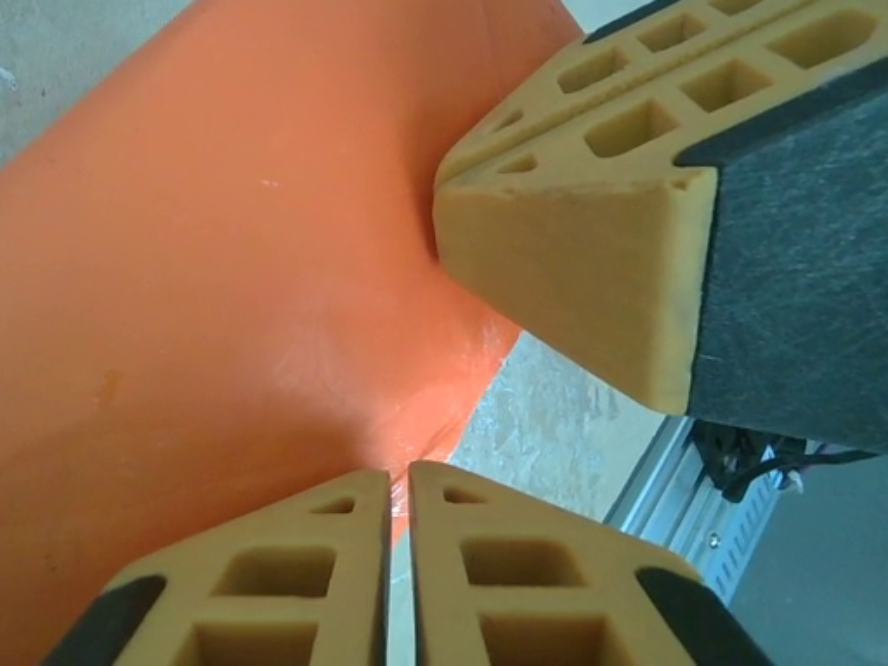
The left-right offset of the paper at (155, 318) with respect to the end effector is 28 mm left.
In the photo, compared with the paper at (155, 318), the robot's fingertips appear lower.
